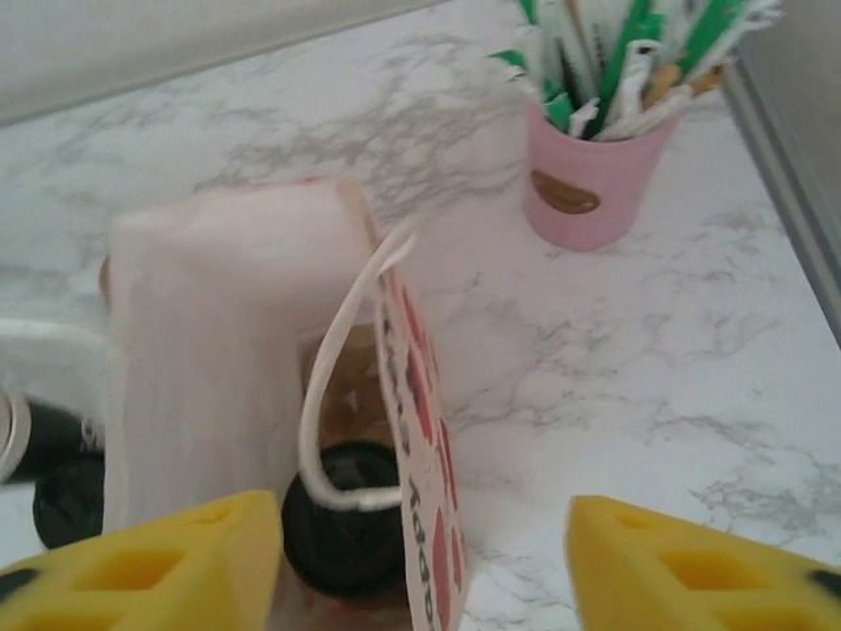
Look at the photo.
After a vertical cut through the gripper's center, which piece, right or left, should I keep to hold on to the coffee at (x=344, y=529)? left
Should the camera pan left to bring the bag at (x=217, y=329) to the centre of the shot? yes
